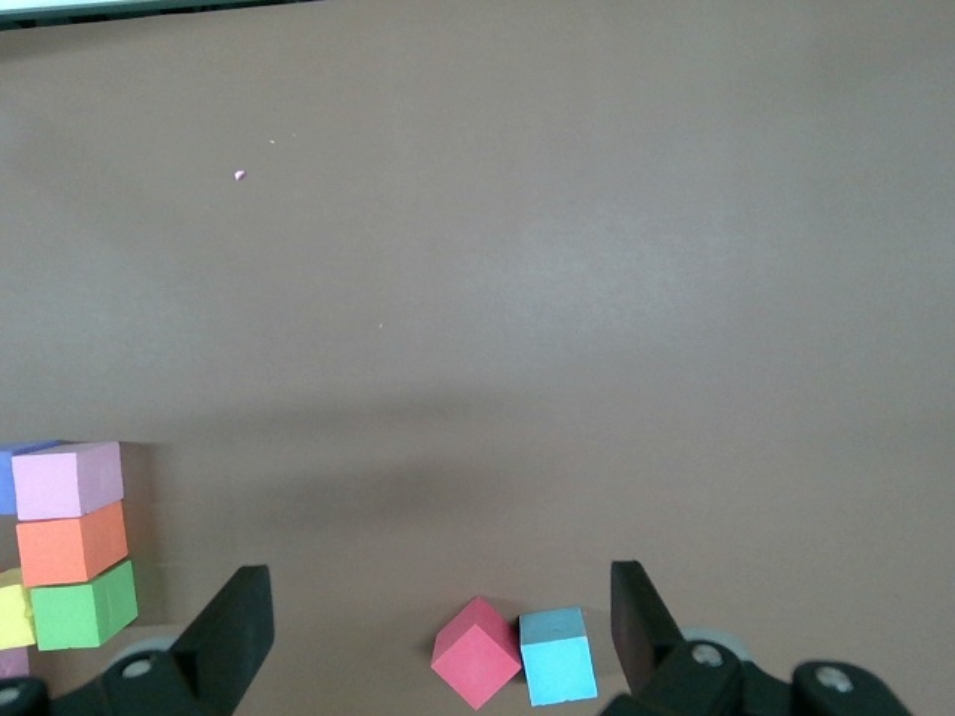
### Assess: is the pink block near column 475, row 657 too wide for a finger spread of 4cm?
a) Yes b) No
a

### Getting the pink block near column 475, row 657 to the orange block near column 61, row 551 means moving it which way on screen, right or left?
a) left b) right
a

### In the frame, is the light-blue block near column 555, row 648 to the right or to the left of the orange block near column 61, row 551?
a) right b) left
a

